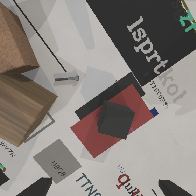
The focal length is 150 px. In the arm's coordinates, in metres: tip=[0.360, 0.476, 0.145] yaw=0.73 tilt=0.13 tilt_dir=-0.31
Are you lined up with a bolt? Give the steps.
Bolt: at (68, 78)
Where the gripper would land: (98, 137)
Error right in the image ≈ -0.033 m
Error up in the image ≈ 0.067 m
Image right, in the arm's axes = (cos(yaw), sin(yaw)) = (cos(0.73), sin(0.73)) = (0.745, 0.667)
Image up, in the arm's axes = (-sin(yaw), cos(yaw)) = (-0.667, 0.745)
Move = error right * image right + error up * image up = -0.033 * (0.745, 0.667) + 0.067 * (-0.667, 0.745) = (-0.069, 0.028) m
Target = tip + move = (0.360, 0.476) + (-0.069, 0.028) = (0.291, 0.504) m
Length of the move = sqrt((-0.069)^2 + 0.028^2) = 0.074 m
Lined up (within 0.02 m)? 0.074 >= 0.02, so no
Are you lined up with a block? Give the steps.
Block: at (115, 119)
Where the gripper would land: (98, 137)
Error right in the image ≈ 0.014 m
Error up in the image ≈ 0.031 m
Image right, in the arm's axes = (cos(yaw), sin(yaw)) = (cos(0.73), sin(0.73)) = (0.745, 0.667)
Image up, in the arm's axes = (-sin(yaw), cos(yaw)) = (-0.667, 0.745)
Move = error right * image right + error up * image up = 0.014 * (0.745, 0.667) + 0.031 * (-0.667, 0.745) = (-0.010, 0.032) m
Target = tip + move = (0.360, 0.476) + (-0.010, 0.032) = (0.350, 0.508) m
Length of the move = sqrt((-0.010)^2 + 0.032^2) = 0.034 m
Lined up (within 0.02 m)? 0.034 >= 0.02, so no
